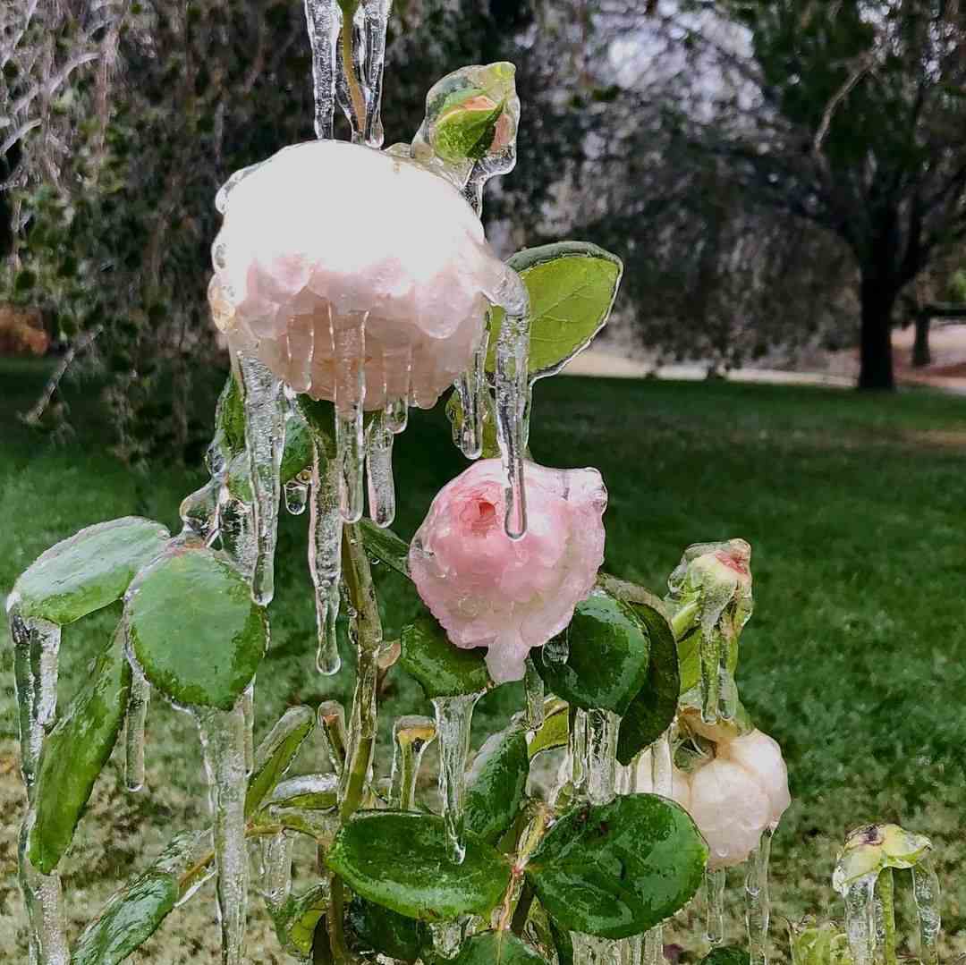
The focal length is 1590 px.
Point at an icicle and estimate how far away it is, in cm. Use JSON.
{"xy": [512, 396], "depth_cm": 39.9}
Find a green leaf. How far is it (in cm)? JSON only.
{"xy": [77, 756], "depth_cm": 40.3}
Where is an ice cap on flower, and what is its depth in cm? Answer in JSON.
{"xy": [353, 272], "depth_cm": 36.3}
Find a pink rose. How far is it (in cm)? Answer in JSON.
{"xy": [506, 567], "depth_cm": 42.0}
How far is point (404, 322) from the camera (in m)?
0.370
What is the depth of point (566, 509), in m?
0.428
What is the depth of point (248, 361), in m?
0.381
